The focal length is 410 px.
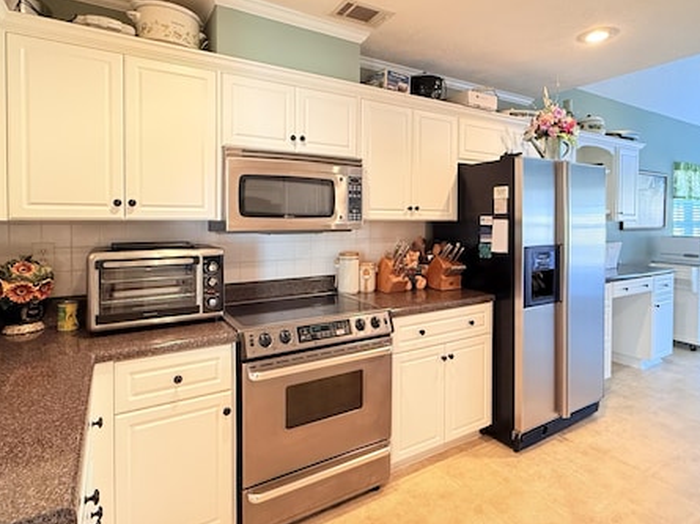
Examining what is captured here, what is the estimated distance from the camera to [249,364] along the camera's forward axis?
1.87 metres

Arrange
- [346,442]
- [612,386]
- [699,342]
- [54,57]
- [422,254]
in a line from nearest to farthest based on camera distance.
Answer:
[54,57] → [346,442] → [422,254] → [612,386] → [699,342]

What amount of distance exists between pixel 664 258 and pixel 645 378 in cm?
190

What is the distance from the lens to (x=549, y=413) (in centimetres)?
279

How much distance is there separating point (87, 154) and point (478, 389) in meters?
2.54

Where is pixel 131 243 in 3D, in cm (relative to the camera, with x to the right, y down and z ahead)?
(-110, -11, 210)

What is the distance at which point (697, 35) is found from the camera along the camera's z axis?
2400 mm

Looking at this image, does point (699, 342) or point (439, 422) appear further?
point (699, 342)

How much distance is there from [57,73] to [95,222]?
2.39ft

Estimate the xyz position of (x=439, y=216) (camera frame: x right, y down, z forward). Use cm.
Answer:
(64, -34, 285)

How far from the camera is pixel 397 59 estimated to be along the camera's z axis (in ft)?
9.36

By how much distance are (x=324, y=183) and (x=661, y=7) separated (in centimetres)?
209

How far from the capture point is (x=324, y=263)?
278 cm

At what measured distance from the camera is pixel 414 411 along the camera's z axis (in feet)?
7.98

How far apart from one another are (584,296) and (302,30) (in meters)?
2.53

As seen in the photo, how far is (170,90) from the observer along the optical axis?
1907mm

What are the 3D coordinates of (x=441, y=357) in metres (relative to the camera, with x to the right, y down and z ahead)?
(0.55, 0.56, 2.50)

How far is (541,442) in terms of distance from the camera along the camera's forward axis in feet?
9.19

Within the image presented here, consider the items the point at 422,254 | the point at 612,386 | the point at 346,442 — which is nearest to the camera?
the point at 346,442

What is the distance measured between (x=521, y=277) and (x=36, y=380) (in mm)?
2397

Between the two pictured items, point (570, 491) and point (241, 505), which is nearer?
point (241, 505)

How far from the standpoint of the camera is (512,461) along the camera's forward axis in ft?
8.54
